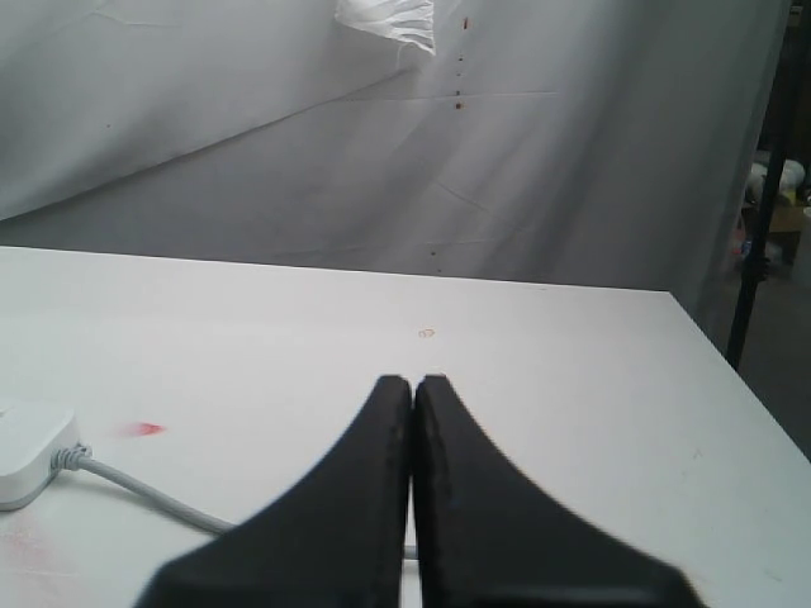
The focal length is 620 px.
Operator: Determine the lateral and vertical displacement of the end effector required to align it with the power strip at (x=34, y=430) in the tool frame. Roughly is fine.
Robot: 9 in to the left, 6 in down
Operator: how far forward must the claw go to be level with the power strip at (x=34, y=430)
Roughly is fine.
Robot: roughly 9 in
